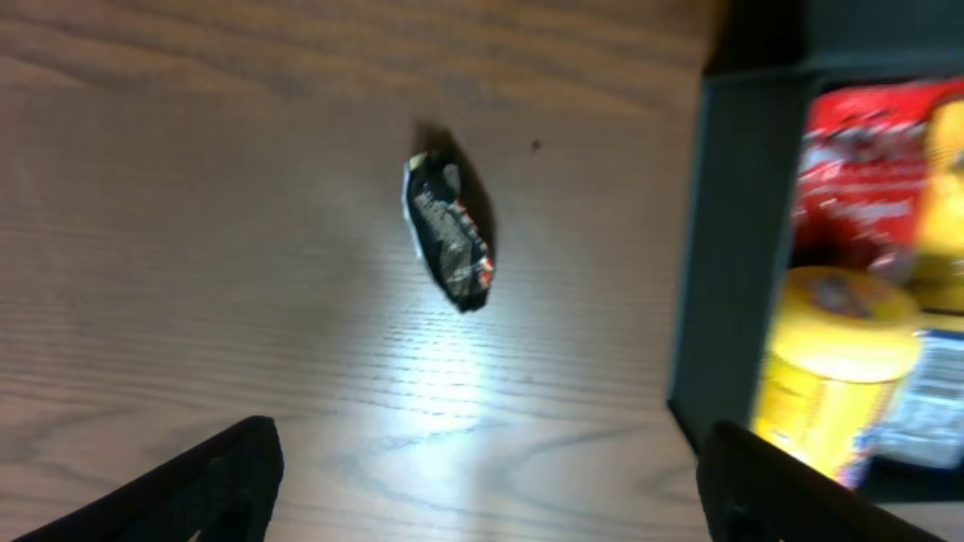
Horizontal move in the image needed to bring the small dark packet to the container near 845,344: right.
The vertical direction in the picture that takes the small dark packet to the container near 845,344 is down.
